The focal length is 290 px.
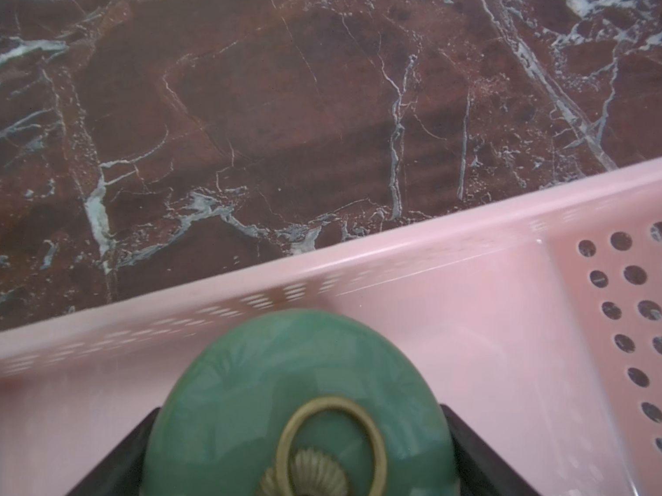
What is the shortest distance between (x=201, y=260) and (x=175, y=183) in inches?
1.85

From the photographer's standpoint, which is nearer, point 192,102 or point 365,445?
point 365,445

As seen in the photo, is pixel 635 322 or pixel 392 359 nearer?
pixel 392 359

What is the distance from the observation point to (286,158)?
177 mm

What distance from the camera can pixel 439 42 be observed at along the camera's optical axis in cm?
20.7

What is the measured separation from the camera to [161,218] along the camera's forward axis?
161 millimetres

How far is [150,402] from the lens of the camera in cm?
14.0

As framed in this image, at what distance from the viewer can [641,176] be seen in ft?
0.343

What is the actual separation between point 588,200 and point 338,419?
3.93 inches

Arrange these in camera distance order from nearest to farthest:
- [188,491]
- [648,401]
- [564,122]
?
1. [188,491]
2. [648,401]
3. [564,122]

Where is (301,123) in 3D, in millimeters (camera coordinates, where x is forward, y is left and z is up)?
(183, 20, 72)

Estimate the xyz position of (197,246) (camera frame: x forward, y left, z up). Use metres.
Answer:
(0.160, 0.077, 0.001)

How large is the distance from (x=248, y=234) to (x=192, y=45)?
0.125 metres

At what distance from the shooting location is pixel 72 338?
0.075 metres

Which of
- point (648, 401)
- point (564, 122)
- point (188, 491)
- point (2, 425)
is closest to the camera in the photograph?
point (188, 491)

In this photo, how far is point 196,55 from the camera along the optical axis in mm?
183

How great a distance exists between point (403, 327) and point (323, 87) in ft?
0.478

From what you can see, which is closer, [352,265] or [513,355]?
[352,265]

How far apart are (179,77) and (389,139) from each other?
13.8 cm

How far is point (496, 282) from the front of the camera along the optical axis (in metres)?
0.176

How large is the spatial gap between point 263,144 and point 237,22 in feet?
0.279

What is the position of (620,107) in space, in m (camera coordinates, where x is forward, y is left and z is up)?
(0.214, -0.186, 0.086)

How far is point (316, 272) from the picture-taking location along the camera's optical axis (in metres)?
0.085
